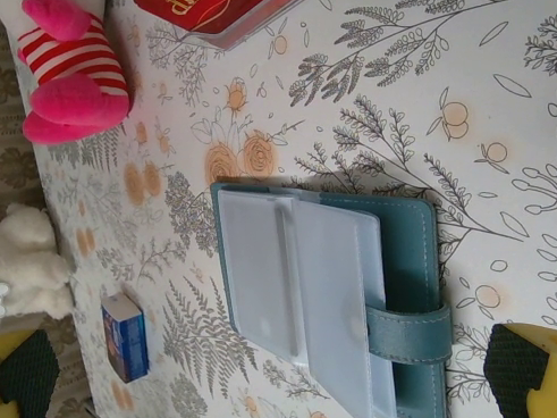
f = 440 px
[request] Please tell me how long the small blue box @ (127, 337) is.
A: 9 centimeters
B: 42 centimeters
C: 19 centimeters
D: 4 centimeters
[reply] A
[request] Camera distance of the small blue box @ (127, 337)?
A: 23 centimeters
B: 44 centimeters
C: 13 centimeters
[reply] B
